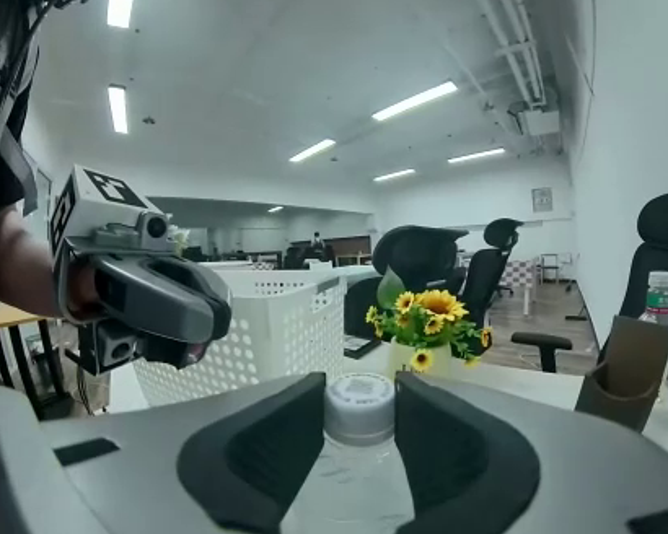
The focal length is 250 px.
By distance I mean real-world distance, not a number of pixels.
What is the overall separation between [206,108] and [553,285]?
7891mm

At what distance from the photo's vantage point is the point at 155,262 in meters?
0.181

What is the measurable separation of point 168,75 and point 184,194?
224.6 centimetres

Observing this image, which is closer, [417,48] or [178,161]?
[417,48]

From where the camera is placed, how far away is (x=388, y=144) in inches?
213.44

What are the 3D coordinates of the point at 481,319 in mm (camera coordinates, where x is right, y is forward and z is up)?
(891, 1336, -335)

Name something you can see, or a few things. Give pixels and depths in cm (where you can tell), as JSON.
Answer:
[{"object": "small clear water bottle", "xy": [357, 500]}, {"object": "white cap", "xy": [360, 398], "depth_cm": 10.0}]

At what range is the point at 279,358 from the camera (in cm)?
25.4

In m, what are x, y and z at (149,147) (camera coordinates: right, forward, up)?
(-3.681, 3.978, 2.266)

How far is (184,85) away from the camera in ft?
10.066

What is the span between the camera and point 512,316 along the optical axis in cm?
298.1

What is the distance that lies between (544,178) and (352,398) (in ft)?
21.175

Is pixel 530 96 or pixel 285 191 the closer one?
pixel 530 96

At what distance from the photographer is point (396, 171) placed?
19.844ft

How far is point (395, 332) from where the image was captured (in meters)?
0.466

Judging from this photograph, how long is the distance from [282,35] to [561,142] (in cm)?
556.8

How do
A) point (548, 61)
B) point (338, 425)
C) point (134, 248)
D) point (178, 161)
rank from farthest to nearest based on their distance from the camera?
point (178, 161) → point (548, 61) → point (134, 248) → point (338, 425)

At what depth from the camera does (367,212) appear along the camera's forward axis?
702.6cm
